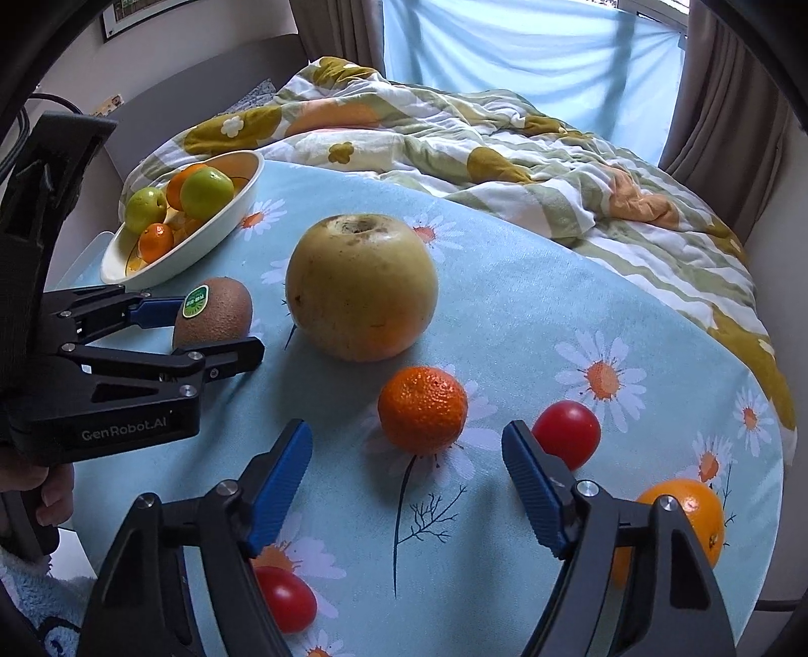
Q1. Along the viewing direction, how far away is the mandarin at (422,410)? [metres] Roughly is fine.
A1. 0.11 m

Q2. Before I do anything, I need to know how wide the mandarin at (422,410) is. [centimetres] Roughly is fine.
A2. 4 cm

